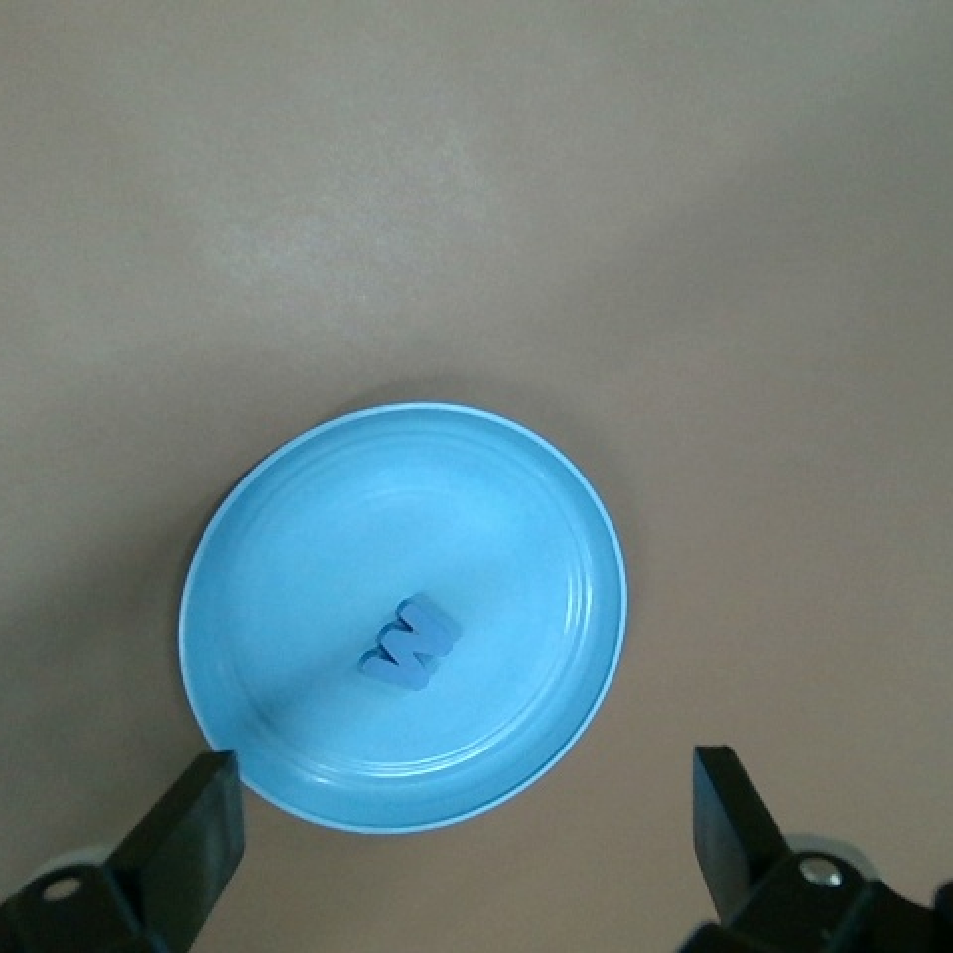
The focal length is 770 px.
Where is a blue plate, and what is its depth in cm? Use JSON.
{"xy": [447, 507], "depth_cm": 35.4}
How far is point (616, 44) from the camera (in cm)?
34.8
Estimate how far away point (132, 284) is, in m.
0.307
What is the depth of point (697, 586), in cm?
40.6
